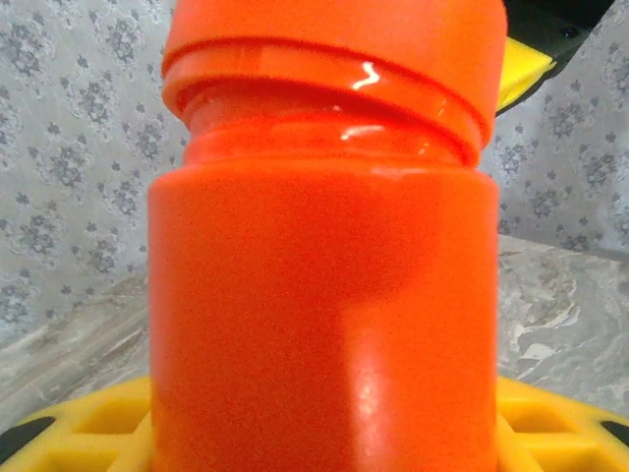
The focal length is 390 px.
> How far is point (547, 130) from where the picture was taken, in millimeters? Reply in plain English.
In this image, the depth of point (547, 130) is roughly 560 mm.
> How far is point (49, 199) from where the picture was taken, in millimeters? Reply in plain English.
In this image, the depth of point (49, 199) is roughly 458 mm.
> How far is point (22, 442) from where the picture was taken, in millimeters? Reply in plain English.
In this image, the depth of point (22, 442) is roughly 56 mm.
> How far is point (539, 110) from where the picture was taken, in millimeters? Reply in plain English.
In this image, the depth of point (539, 110) is roughly 555 mm.
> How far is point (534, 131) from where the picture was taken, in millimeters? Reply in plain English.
In this image, the depth of point (534, 131) is roughly 570 mm.
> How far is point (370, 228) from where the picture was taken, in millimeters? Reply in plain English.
In this image, the depth of point (370, 228) is roughly 47 mm.
